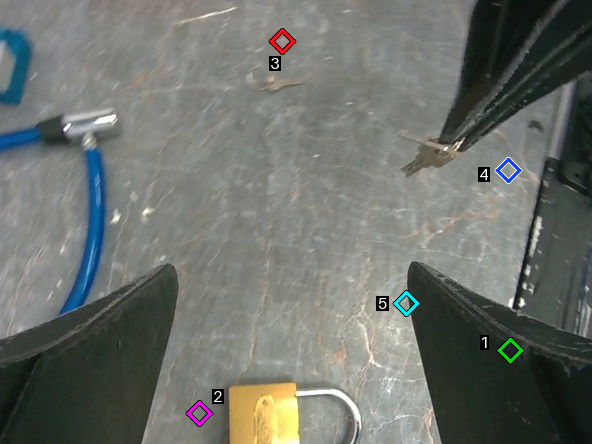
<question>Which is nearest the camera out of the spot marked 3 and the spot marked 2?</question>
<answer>The spot marked 2.</answer>
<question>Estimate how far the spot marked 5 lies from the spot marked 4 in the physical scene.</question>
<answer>Looks like 0.19 m.</answer>
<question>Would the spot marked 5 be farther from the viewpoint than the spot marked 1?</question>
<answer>Yes.</answer>
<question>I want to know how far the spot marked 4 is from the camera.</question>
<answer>Close to 0.42 m.</answer>
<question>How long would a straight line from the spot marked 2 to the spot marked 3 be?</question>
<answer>The distance is about 0.36 m.</answer>
